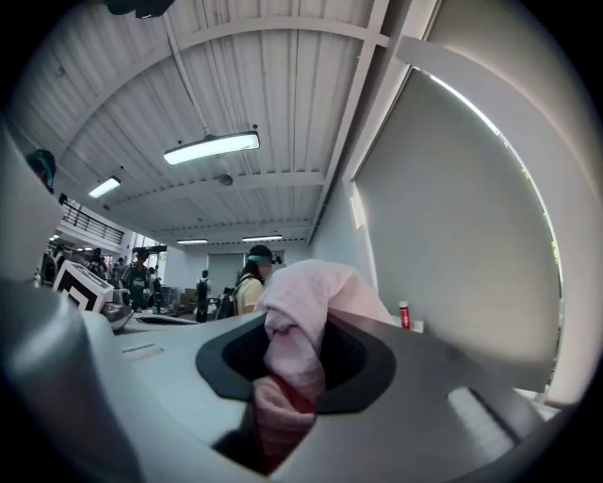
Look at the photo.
the spot at pixel (214,243) compared to the spot at pixel (293,211), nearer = spot at pixel (293,211)
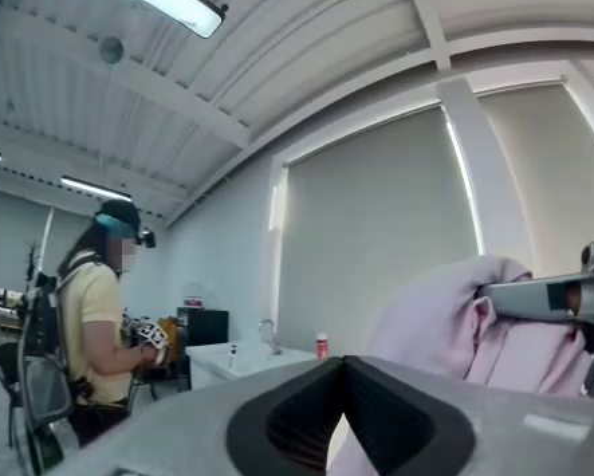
the spot at pixel (174,272) compared to the spot at pixel (219,187), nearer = spot at pixel (219,187)
